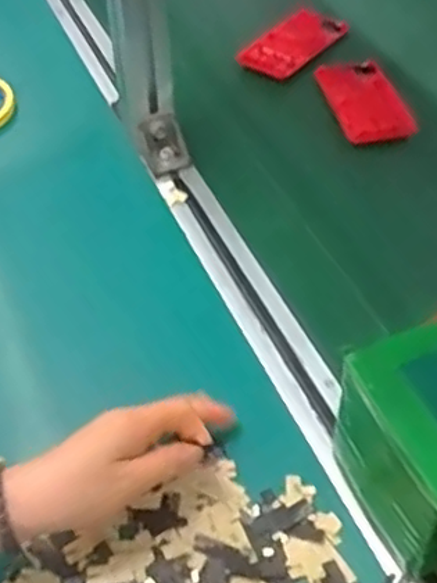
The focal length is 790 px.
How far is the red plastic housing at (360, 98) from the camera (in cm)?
73.7
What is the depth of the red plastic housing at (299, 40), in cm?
80.9
